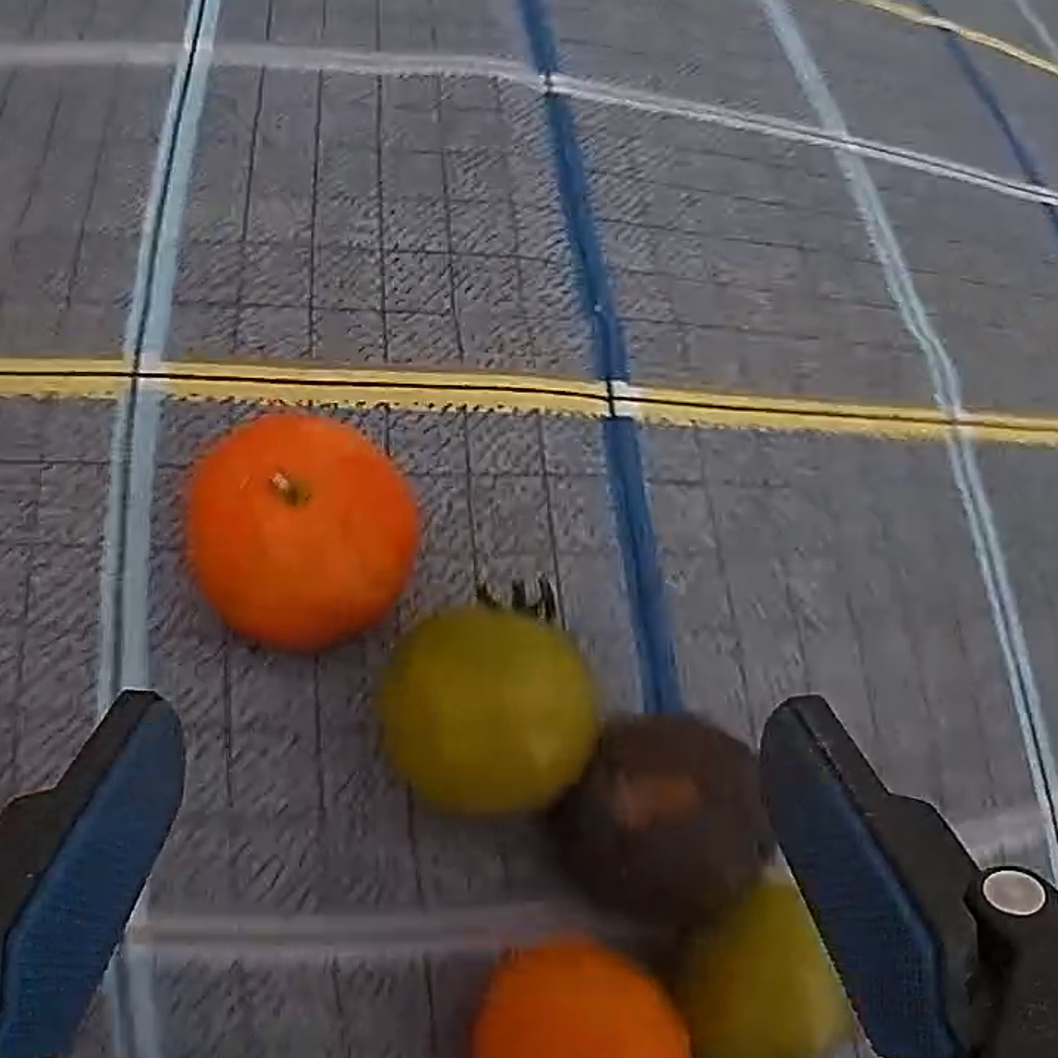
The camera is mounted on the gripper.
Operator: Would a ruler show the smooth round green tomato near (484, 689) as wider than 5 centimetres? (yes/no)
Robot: No.
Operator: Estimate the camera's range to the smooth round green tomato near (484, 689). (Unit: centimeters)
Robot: 13.4 centimetres.
